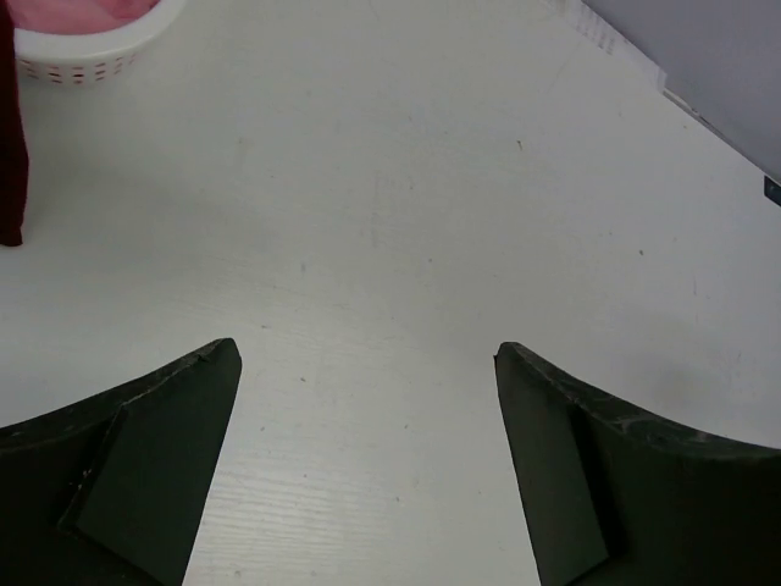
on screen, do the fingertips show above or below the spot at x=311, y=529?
above
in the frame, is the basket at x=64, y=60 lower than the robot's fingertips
no
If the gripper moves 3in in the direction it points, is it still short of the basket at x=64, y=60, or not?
yes
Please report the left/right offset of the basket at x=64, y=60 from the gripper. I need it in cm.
14.1 left
